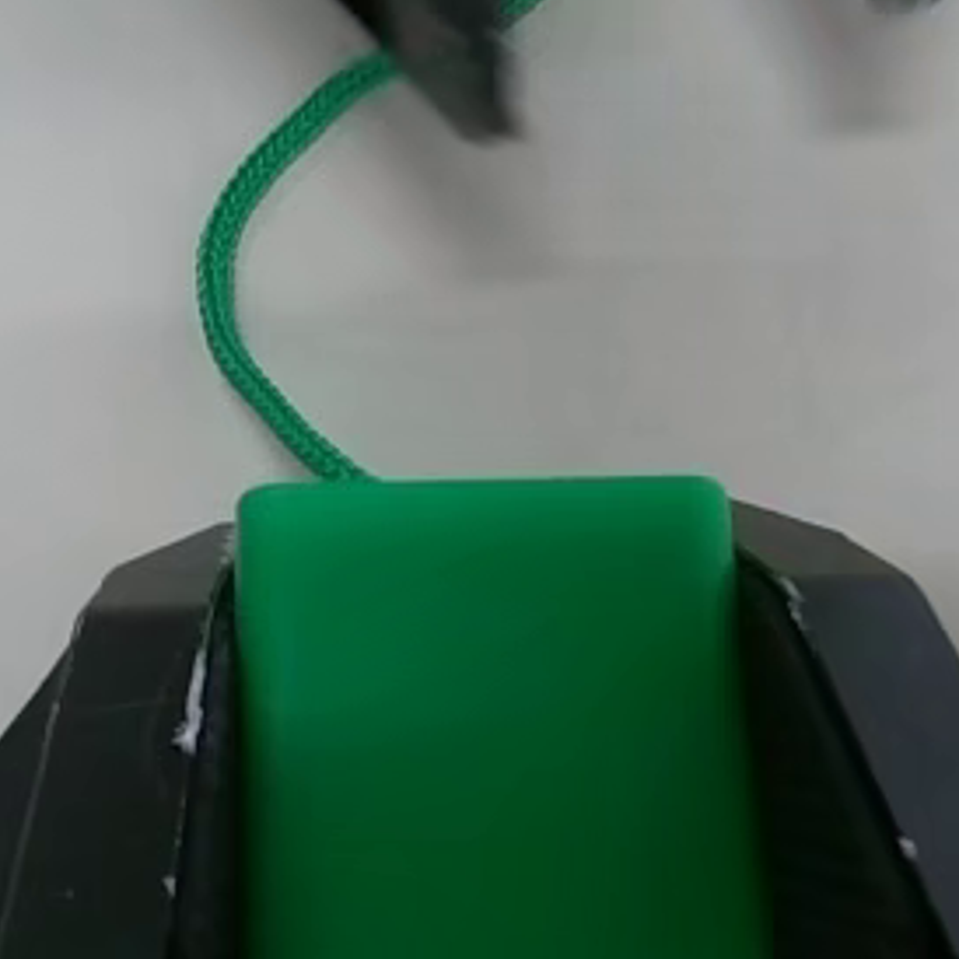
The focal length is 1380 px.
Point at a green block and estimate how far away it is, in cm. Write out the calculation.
Position in the image: (495, 743)
Edge pixels: (245, 750), (742, 740)
Span in pixels = √((742 − 245)² + (750 − 740)²) = 497 px
True span ≈ 2.8 cm
Depth = focal length × true span / span in pixels = 1380 × 2.8 / 497 = 7.8 cm
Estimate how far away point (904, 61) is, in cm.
11.1
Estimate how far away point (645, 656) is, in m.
0.078
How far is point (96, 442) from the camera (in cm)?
10.6
